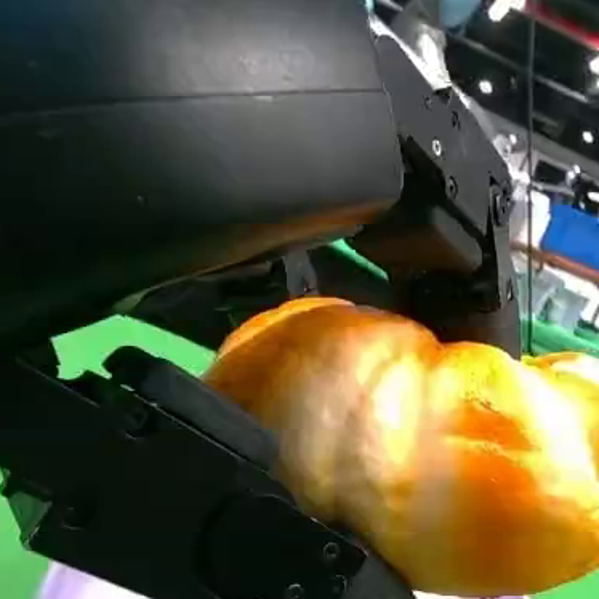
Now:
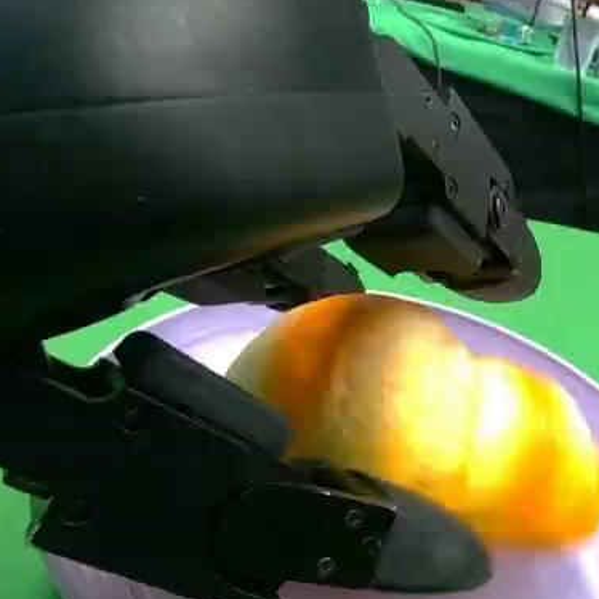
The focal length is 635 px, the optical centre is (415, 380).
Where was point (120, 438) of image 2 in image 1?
on the gripper
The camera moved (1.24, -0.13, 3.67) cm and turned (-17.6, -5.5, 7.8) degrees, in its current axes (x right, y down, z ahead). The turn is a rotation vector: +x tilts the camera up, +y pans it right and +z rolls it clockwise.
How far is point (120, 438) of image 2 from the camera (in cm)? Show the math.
Same point in image 1: it moves with the camera, so can't triangulate
Estimated depth: about 8.1 cm
